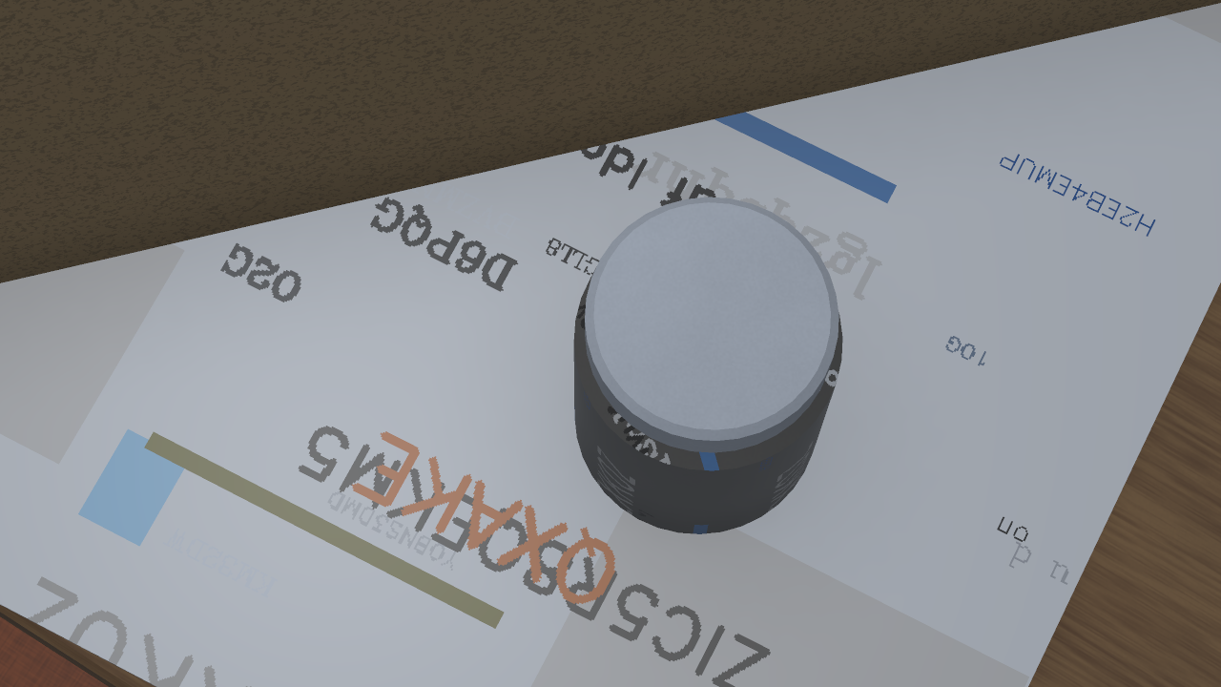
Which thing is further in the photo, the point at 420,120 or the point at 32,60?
the point at 420,120

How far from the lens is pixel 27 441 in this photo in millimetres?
704

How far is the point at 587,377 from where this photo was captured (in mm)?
632

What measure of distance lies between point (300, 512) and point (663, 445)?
119mm

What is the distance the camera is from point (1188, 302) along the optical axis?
71.8 centimetres

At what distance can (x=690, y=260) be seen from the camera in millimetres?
620

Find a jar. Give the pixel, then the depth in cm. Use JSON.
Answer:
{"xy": [704, 364], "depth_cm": 61.4}

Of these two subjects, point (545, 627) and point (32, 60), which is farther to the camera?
point (545, 627)

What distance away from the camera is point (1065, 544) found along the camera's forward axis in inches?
27.54

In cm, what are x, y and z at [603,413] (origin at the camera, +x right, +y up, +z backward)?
(-0.2, -1.6, -63.0)

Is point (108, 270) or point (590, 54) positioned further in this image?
point (108, 270)

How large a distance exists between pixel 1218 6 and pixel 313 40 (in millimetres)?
262

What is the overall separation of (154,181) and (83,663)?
123 millimetres

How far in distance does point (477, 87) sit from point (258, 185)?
0.066 m

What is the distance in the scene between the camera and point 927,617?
0.694 metres

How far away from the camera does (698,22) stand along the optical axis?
2.174 feet

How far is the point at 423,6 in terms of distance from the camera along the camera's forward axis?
2.012 ft

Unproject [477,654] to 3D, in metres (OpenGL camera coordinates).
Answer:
(-0.033, -0.078, -0.690)
